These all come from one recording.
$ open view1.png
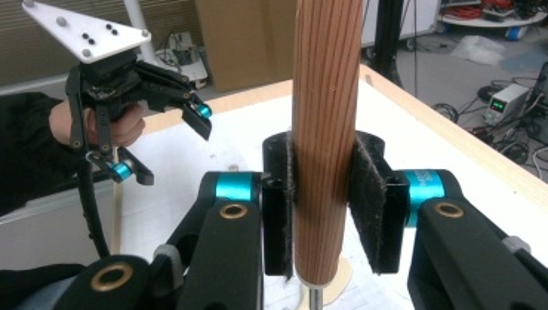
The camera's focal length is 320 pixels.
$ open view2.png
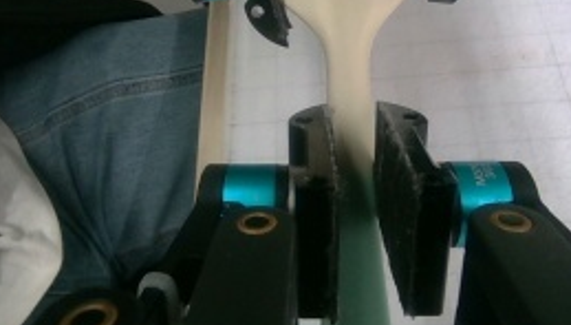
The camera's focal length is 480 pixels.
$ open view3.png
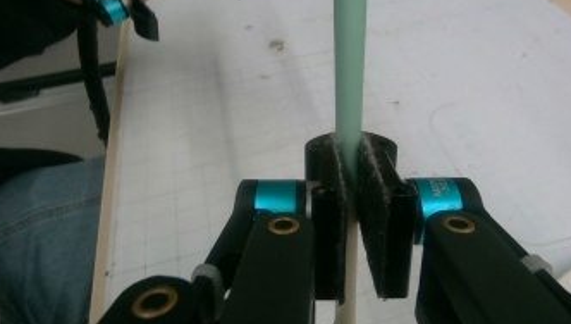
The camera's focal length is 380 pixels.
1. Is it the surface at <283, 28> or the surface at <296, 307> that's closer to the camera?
the surface at <296, 307>
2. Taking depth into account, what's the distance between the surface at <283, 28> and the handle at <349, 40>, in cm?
approximately 38.0 centimetres
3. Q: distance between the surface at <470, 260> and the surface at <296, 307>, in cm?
approximately 3.0 centimetres
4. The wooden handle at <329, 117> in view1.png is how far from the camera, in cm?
approximately 8.1 centimetres
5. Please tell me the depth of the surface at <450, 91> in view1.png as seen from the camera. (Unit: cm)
approximately 187.0 centimetres
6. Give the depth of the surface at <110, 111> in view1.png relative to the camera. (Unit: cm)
approximately 31.0 centimetres
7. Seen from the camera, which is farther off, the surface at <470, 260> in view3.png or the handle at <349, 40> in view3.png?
the handle at <349, 40> in view3.png
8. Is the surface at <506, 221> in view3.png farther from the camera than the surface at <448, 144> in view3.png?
no
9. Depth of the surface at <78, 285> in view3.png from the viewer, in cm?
approximately 39.3 centimetres
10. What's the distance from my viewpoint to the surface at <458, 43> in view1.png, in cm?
approximately 237.1 centimetres
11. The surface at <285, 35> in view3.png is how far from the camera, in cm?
approximately 43.1 centimetres
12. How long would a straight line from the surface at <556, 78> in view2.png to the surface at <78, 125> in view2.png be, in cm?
approximately 30.3 centimetres
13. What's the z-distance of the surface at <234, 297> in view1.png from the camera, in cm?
approximately 4.8 centimetres
